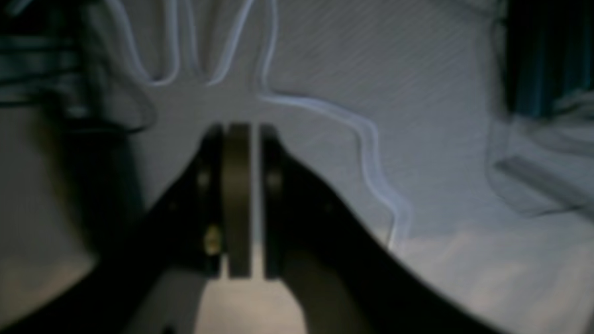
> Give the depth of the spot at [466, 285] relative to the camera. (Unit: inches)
32 inches, roughly.
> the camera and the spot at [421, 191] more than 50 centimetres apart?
Yes.
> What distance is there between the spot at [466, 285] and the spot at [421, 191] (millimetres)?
Just about 258 millimetres.
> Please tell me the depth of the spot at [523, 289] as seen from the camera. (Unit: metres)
Approximately 0.84 metres.
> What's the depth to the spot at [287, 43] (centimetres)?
It's 58 centimetres away.
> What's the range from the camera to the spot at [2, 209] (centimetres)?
55 centimetres from the camera.
